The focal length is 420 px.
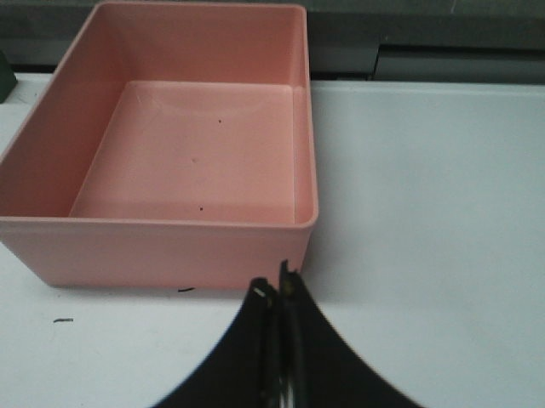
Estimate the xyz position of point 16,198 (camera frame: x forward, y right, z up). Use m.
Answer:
(0.331, -0.198, -0.003)

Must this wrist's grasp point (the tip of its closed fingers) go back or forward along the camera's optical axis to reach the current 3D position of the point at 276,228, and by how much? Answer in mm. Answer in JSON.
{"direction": "forward", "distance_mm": 166}

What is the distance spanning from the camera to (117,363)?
1.057 ft

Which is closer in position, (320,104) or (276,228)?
(276,228)

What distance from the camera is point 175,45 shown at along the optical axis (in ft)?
1.702

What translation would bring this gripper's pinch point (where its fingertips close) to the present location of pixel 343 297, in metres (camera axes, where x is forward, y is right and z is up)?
(0.245, 0.060, -0.057)

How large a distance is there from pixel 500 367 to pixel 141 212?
0.337 meters

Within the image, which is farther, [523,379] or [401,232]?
[401,232]

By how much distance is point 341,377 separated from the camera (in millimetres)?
68

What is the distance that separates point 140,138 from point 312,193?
0.268m

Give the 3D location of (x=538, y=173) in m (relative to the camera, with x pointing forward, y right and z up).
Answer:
(0.462, 0.294, 0.022)

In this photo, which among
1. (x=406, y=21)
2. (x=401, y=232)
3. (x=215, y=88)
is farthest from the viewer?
(x=215, y=88)

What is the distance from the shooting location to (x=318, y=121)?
0.517m

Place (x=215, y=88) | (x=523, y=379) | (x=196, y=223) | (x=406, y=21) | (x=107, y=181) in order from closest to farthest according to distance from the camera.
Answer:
1. (x=196, y=223)
2. (x=523, y=379)
3. (x=107, y=181)
4. (x=406, y=21)
5. (x=215, y=88)

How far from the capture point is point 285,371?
9.6cm

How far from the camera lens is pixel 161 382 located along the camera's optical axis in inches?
12.34

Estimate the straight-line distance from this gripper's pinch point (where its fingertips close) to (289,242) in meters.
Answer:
0.181

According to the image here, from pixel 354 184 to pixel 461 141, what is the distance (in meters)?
0.151

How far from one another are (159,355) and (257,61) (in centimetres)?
36.5

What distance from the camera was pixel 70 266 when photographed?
0.332m

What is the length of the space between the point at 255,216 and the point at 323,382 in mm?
349

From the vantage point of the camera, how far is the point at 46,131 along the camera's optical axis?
1.218ft

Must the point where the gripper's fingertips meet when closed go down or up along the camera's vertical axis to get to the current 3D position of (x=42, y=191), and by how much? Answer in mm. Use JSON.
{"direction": "up", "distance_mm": 34}

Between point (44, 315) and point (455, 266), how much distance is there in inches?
13.99

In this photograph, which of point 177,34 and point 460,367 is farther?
point 177,34

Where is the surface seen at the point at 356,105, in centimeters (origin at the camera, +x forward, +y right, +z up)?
(53.5, 11.0, 11.3)

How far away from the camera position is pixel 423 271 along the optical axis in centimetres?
37.8
